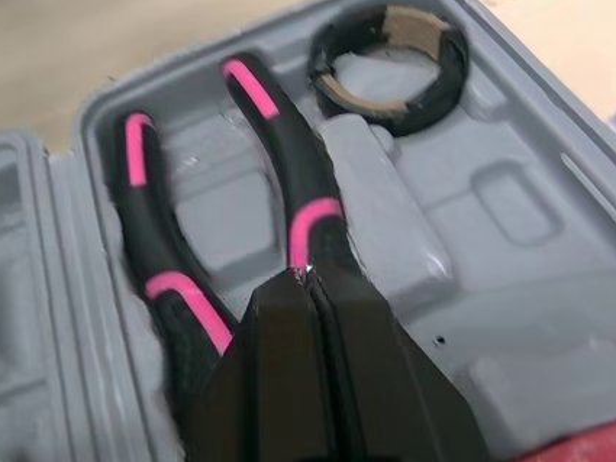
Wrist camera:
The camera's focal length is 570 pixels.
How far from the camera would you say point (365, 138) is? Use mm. roughly 150 mm
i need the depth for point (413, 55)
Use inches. roughly 6.6 in
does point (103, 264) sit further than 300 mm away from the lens no
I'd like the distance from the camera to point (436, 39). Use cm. roughly 16.7 cm
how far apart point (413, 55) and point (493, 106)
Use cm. roughly 2.9 cm
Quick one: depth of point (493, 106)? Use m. roughly 0.155 m
